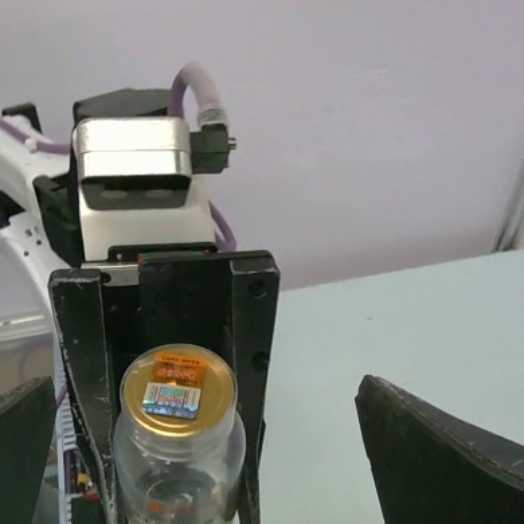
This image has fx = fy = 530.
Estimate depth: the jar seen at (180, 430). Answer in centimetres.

17.3 cm

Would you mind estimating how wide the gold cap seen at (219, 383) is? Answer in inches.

1.5 in

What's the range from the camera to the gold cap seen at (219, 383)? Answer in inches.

7.2 in

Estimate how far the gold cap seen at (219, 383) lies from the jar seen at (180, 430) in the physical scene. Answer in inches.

0.9 in

